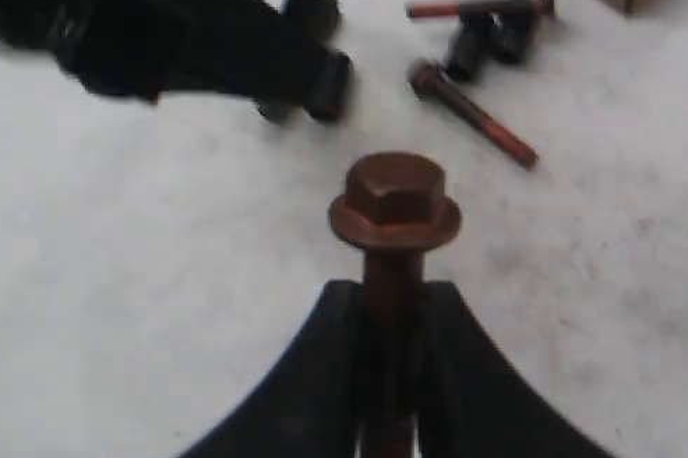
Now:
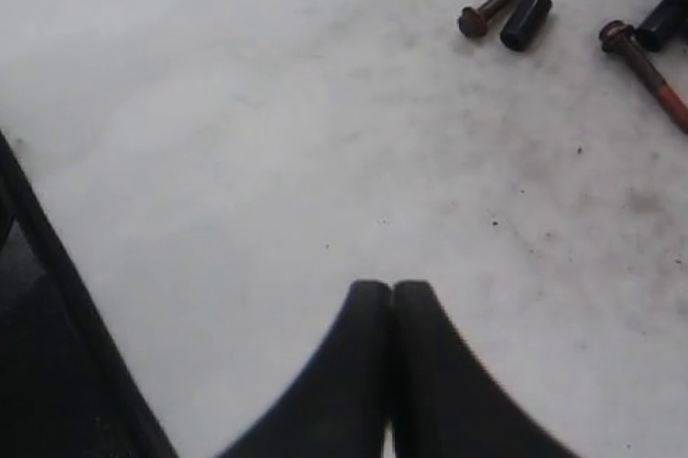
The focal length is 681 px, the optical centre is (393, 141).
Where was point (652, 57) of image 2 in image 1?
[468, 91]
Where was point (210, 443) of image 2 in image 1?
out of view
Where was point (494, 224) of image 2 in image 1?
hidden
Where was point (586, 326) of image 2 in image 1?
hidden
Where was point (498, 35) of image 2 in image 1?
[306, 111]
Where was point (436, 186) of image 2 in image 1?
[278, 316]
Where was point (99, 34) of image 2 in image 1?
out of view
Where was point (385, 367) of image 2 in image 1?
on the gripper
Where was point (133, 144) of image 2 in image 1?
out of view
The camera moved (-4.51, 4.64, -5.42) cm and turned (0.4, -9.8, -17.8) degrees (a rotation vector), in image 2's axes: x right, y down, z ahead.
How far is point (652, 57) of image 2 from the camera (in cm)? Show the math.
Same point in image 1: (468, 91)
Lens distortion: small
With the camera's turn undone = (468, 91) rotated by (-0.4, 9.8, 17.8) degrees = (599, 139)
Shift in y = 139 − 57 = 82 px
Pixels from centre = 139 − 141 = -2 px
Depth = (focal length × move down − pixels from centre × move ahead) / shift = (681 × 4.64 − (-2) × (-5.42)) / 82 = (3159.84 − 10.84) / 82 = 3149 / 82 = 38.4 cm
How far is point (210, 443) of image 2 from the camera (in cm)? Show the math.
Same point in image 1: out of view, so can't triangulate
Depth ≈ 33.2 cm
